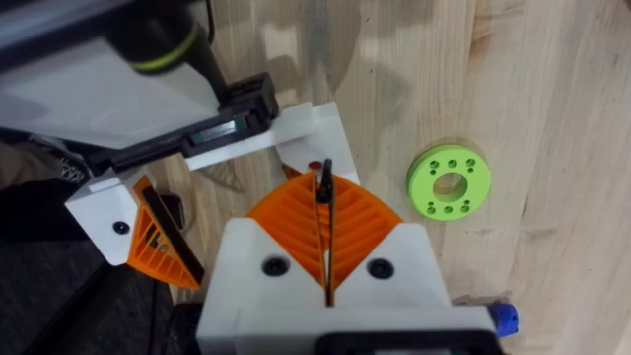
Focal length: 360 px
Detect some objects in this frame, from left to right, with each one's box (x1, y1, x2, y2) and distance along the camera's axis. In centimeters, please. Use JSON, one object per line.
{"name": "green ring", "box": [129, 24, 198, 71], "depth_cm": 8.5}
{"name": "green ring", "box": [406, 145, 491, 221], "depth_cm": 39.0}
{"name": "blue cap", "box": [487, 303, 519, 337], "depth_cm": 45.7}

